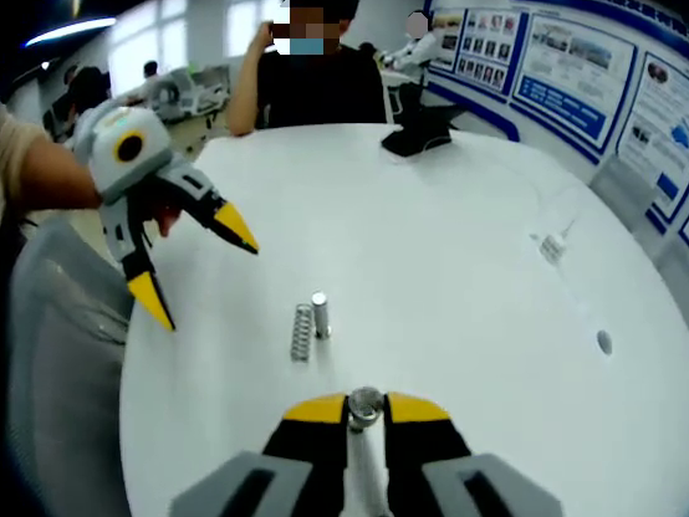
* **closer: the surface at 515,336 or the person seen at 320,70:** The surface at 515,336
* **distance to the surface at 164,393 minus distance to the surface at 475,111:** -2351mm
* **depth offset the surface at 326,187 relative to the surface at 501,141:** -305mm
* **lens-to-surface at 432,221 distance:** 355mm
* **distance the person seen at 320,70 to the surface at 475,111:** 2874mm
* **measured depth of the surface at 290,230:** 329mm
